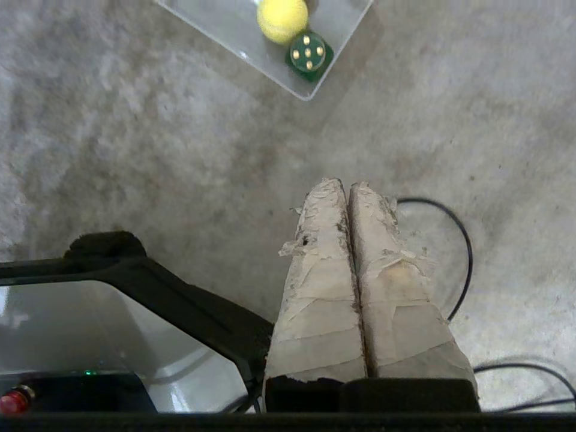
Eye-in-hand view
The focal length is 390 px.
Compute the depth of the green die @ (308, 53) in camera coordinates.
~0.488 metres
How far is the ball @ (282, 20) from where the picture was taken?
~0.483 metres
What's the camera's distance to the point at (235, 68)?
~0.555 metres
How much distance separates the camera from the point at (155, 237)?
~0.616 metres
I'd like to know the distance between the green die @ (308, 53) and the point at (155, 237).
~0.359 metres
